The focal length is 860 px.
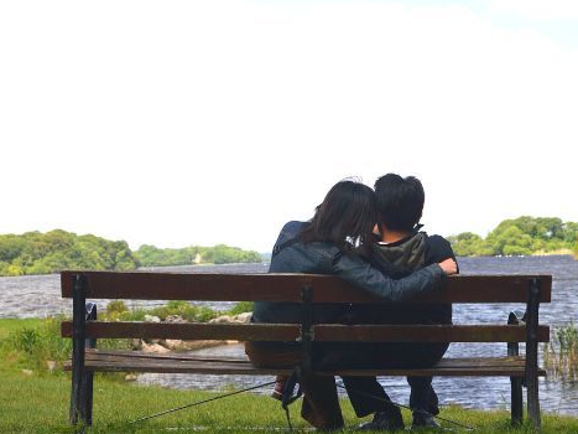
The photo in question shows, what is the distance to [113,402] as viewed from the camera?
1139cm

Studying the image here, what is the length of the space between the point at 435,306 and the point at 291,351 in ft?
3.73

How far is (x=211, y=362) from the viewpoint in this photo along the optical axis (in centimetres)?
655

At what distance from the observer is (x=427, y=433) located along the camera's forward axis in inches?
255

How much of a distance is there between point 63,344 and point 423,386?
14246 millimetres

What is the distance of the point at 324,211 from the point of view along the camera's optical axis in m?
6.25

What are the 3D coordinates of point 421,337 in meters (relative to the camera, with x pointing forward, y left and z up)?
(6.21, -0.95, -0.87)

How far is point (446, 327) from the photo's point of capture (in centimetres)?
619

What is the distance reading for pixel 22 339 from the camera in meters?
19.7

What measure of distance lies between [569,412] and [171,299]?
11551 mm

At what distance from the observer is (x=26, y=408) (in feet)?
32.6

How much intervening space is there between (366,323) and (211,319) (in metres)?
33.5

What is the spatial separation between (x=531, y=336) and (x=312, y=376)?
5.49ft

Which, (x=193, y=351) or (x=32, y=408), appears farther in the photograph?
(x=193, y=351)

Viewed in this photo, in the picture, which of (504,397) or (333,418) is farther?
(504,397)

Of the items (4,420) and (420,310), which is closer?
(420,310)

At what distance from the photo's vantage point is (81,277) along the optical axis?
6.15m

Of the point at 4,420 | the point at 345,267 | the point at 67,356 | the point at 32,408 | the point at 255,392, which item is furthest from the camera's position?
the point at 67,356

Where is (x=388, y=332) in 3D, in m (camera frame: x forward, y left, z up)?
(6.17, -0.71, -0.83)

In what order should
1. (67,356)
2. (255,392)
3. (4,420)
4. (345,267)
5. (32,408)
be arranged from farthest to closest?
(67,356)
(255,392)
(32,408)
(4,420)
(345,267)

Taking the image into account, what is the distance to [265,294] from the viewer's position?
19.8ft

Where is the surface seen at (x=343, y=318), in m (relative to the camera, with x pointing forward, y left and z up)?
(6.41, -0.40, -0.75)

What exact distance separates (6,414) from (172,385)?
10.5 meters
